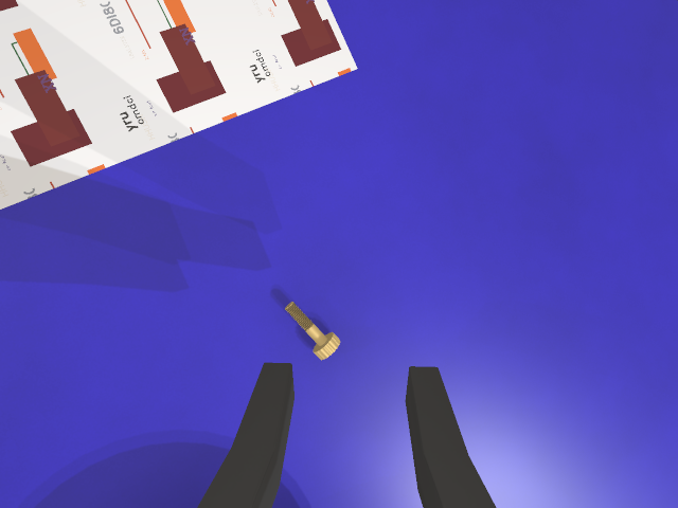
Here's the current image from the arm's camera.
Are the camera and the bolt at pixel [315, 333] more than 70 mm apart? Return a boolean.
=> True
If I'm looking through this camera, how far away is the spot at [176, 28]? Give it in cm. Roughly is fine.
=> It's 16 cm away.
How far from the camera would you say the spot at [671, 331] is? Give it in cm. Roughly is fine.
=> 22 cm or so.
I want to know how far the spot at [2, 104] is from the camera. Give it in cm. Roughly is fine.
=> It's roughly 15 cm from the lens.
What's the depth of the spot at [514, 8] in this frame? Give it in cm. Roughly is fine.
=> Somewhere near 20 cm.
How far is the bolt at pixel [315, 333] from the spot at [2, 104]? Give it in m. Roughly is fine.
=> That's roughly 0.15 m.
